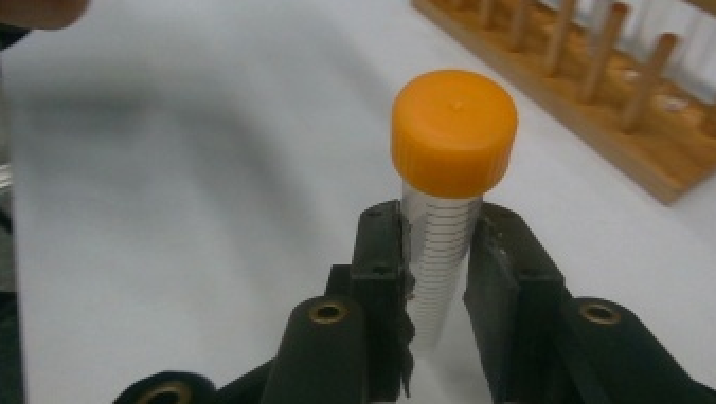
1. Between the wooden rack at (623,123) and the tube at (441,250), how far is it?
1. 30.9 centimeters
2. 20.6 centimeters
3. 46.3 centimeters
4. 13.8 centimeters
2
2. Tell me the distance between the camera and the wooden rack at (623,123).
1. 24.0 centimeters
2. 46.0 centimeters
1
3. Given the tube at (441,250) and pixel (149,187), return the one farther from the camera.
1. pixel (149,187)
2. the tube at (441,250)
1
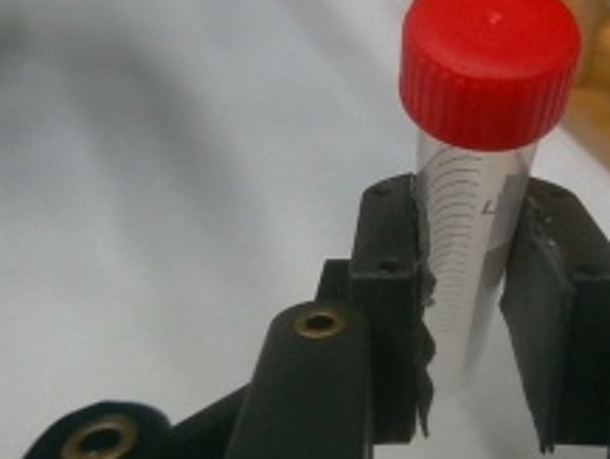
4. Between pixel (215,128) and pixel (600,316), how far is it?
1. 39.5 centimeters
2. 22.6 centimeters
2
5. Tell me the distance between the camera and pixel (386,257).
1. 7.8 centimeters
2. 5.2 centimeters
1
6. Given pixel (600,316) and pixel (215,128), return the one farther from the camera.
1. pixel (600,316)
2. pixel (215,128)
2
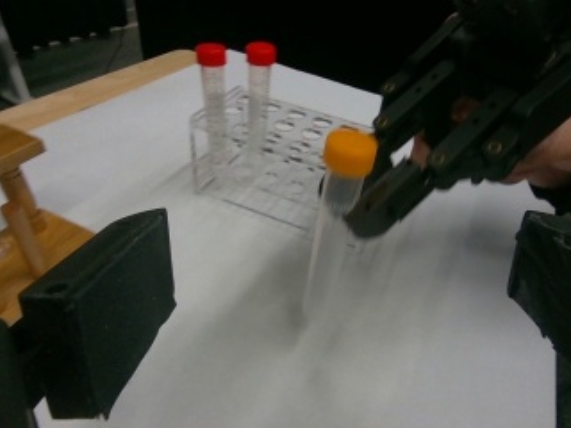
7. Between pixel (6,230) and the orange-capped tube at (332,234), how far is it?
1. 42.9 centimeters
2. 7.0 centimeters
3. 23.5 centimeters
4. 12.8 centimeters
3
8. Tell me the distance between the camera and the orange-capped tube at (332,234).
1. 38.8 centimeters
2. 17.9 centimeters
3. 83.8 centimeters
4. 181.1 centimeters
2
9. Given pixel (156,45) and pixel (543,164), return the one farther from the camera.
1. pixel (156,45)
2. pixel (543,164)
1
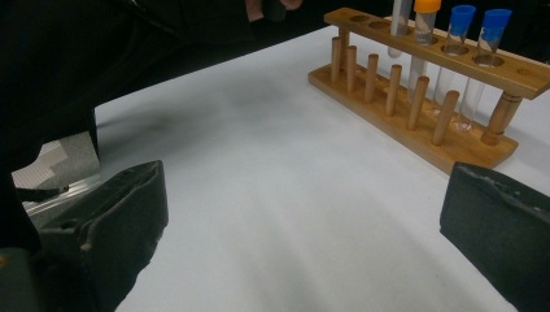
10. Between the rack at (415,128) and pixel (65,228), how far is it?
1. 62.3 centimeters
2. 6.8 centimeters
3. 29.7 centimeters
4. 14.2 centimeters
3
11. Tell me the distance between the camera and pixel (65,228).
1. 5.6 centimeters
2. 8.6 centimeters
1
12. Given the rack at (415,128) and pixel (46,212), return the one farther from the camera.
1. pixel (46,212)
2. the rack at (415,128)
1
